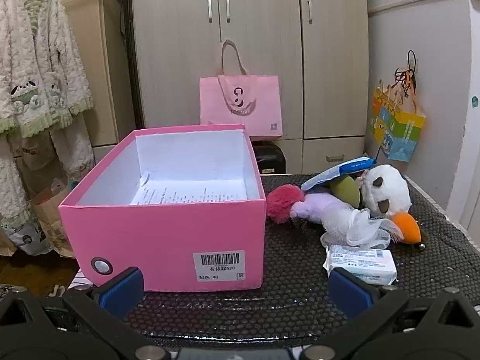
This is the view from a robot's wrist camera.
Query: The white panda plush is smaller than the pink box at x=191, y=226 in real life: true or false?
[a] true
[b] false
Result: [a]
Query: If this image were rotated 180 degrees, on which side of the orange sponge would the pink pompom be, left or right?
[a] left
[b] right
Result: [b]
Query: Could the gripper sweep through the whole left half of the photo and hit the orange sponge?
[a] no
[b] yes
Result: [a]
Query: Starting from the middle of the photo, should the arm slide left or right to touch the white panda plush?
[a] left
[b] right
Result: [b]
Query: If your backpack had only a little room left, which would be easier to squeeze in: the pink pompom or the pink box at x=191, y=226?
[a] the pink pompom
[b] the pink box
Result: [a]
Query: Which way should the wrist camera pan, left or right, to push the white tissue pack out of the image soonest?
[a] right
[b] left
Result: [b]
